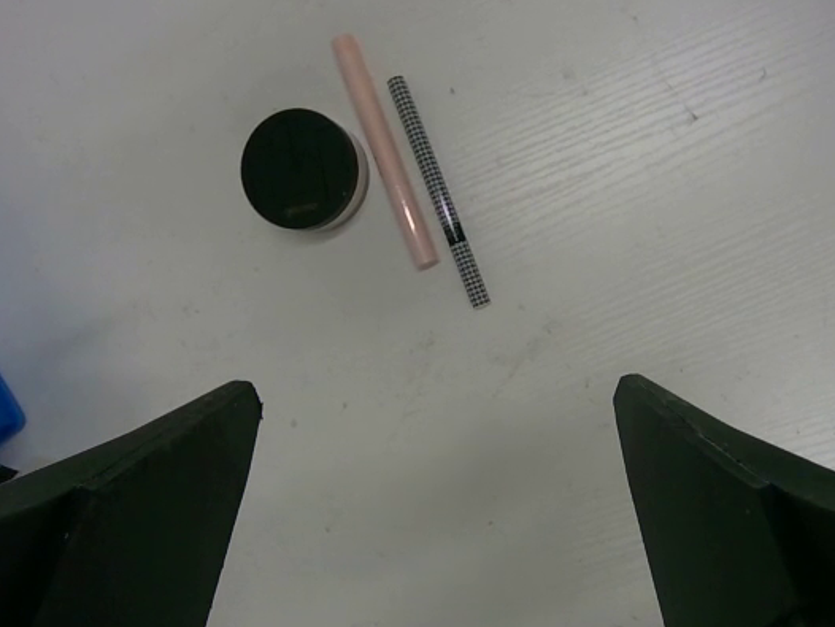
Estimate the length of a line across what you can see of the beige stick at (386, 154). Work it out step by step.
Real size ≈ 13.4 cm
Edge pixels: (341, 35), (429, 266)
Apparent size = √((429 − 341)² + (266 − 35)²) = 247 px
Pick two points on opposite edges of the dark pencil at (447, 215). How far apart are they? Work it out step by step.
Real size ≈ 13.0 cm
Edge pixels: (394, 76), (482, 306)
Apparent size = √((482 − 394)² + (306 − 76)²) = 246 px
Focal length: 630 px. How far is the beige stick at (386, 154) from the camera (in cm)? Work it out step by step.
Distance from the camera = focal length × real size / apparent size = 630 × 13.4 / 247 = 34.2 cm
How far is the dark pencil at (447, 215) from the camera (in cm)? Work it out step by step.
Distance from the camera = focal length × real size / apparent size = 630 × 13.0 / 246 = 33.3 cm
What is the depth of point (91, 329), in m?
0.377
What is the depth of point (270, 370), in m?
0.358
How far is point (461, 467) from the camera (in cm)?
34.2
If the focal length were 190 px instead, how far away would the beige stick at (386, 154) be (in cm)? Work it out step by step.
Distance from the camera = focal length × real size / apparent size = 190 × 13.4 / 247 = 10.3 cm
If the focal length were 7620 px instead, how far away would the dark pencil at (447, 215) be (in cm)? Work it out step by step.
Distance from the camera = focal length × real size / apparent size = 7620 × 13.0 / 246 = 402.7 cm
